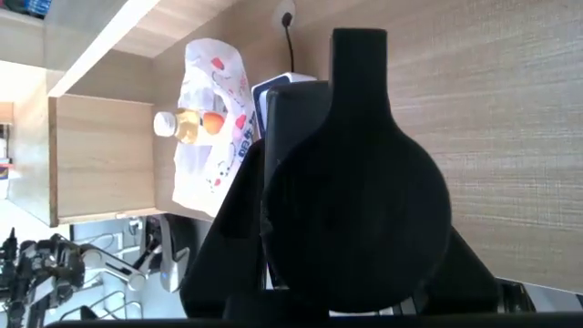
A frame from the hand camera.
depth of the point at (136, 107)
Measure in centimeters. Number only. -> 88.5
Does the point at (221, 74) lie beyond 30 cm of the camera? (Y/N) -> Y
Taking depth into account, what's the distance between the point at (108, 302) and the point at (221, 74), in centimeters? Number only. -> 392.2
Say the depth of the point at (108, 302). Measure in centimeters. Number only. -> 341.5
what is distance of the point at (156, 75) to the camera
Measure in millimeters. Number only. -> 902
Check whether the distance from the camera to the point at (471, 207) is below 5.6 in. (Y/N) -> N
